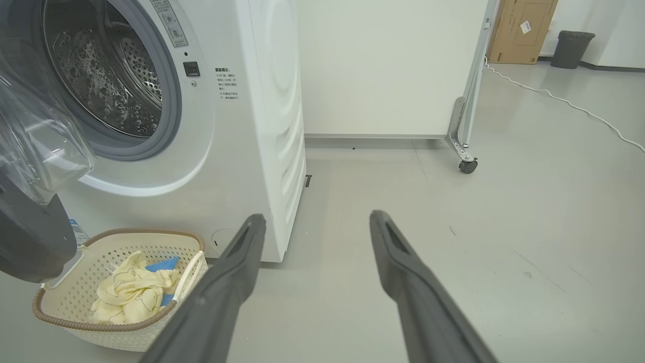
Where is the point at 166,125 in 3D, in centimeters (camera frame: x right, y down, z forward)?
(-27.5, -9.9, 46.4)

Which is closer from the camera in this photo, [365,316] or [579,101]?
[365,316]

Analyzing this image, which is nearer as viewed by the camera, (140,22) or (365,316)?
(140,22)

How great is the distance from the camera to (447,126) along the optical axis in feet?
3.585

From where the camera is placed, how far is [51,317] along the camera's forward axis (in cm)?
41.4

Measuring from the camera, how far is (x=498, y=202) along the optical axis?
0.845 meters

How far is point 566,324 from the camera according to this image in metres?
0.517

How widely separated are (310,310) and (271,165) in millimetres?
319

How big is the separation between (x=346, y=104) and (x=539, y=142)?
885mm

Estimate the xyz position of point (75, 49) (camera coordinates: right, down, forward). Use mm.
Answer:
(-495, -265, 511)

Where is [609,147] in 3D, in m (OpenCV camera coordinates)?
(1.233, -0.145, 1.116)

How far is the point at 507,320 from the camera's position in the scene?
0.533 meters

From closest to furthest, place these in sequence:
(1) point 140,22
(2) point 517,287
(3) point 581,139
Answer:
1. (1) point 140,22
2. (2) point 517,287
3. (3) point 581,139

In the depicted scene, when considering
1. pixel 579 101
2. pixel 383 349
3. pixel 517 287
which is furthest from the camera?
pixel 579 101

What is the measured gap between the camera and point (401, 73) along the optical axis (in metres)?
0.983

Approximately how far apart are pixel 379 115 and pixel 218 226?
0.757 m

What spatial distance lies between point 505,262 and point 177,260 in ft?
2.580

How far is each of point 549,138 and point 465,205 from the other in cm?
72.9

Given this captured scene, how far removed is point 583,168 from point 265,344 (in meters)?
1.239

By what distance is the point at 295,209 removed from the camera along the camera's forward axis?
0.789 meters

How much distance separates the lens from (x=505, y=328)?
0.521 meters

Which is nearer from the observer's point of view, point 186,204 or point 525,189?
point 186,204

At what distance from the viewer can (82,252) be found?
0.536 meters
